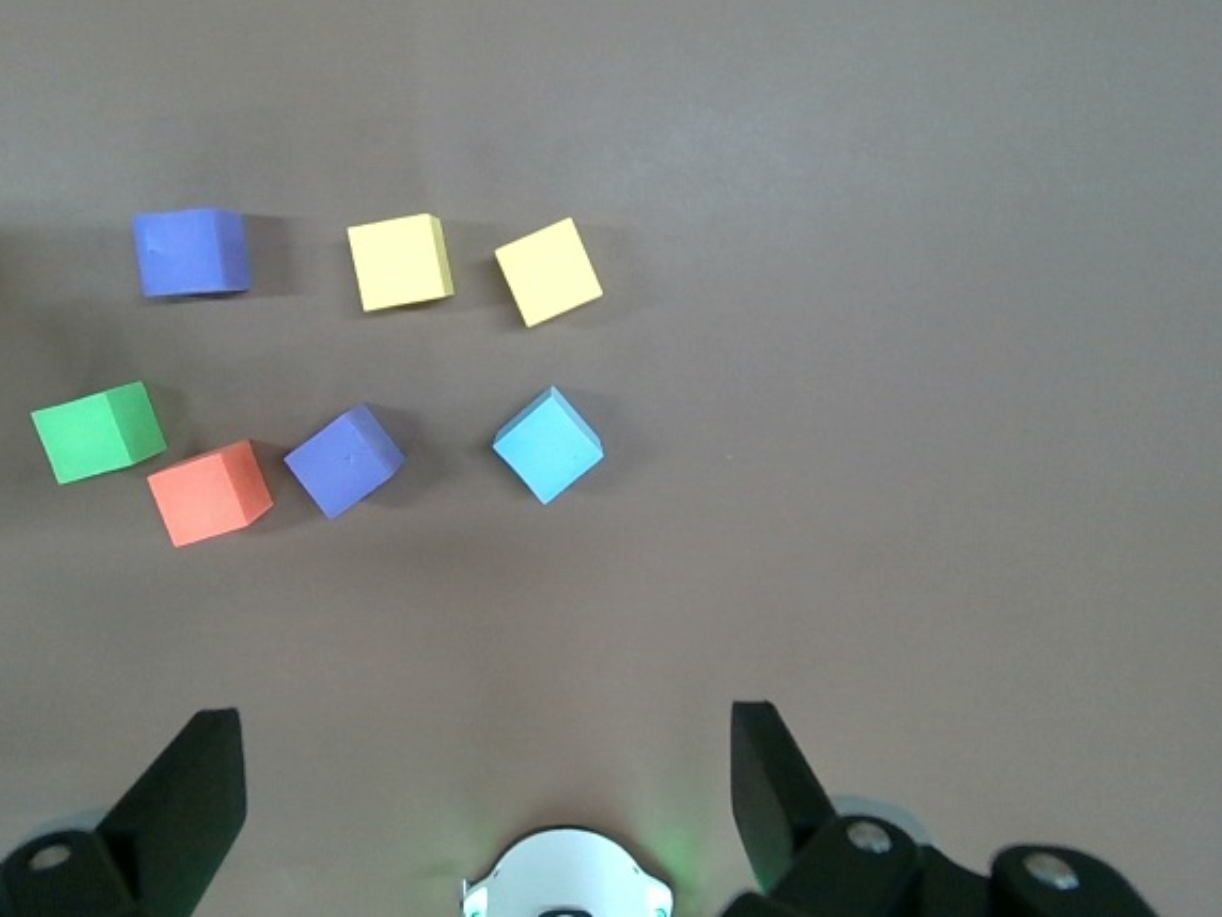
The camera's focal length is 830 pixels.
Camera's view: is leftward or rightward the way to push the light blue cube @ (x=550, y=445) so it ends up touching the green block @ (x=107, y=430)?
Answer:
leftward
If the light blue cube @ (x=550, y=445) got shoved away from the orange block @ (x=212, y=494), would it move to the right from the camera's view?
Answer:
yes
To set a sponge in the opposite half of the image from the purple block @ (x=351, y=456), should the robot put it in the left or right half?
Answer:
right
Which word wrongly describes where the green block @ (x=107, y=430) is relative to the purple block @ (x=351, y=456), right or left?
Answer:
right
